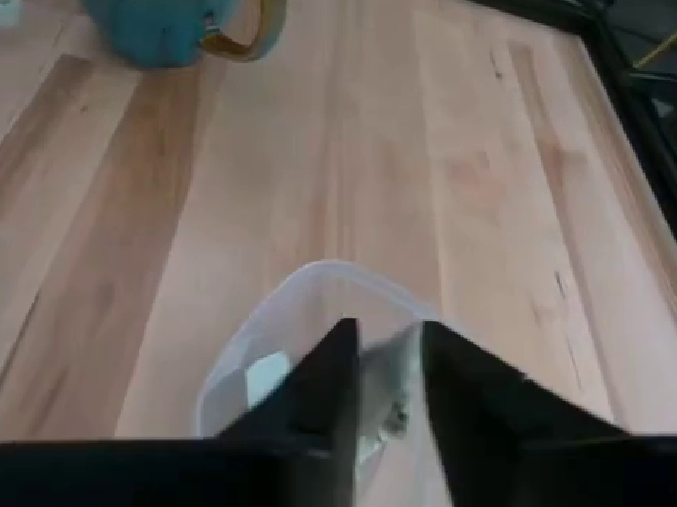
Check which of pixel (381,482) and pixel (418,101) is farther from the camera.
pixel (418,101)
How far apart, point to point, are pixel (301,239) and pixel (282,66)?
0.142 m
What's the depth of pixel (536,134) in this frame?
0.348 m
